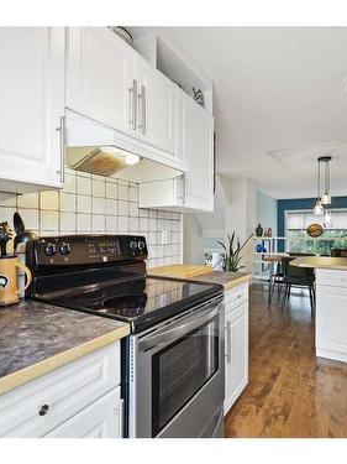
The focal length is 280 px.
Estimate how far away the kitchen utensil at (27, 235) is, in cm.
110.4
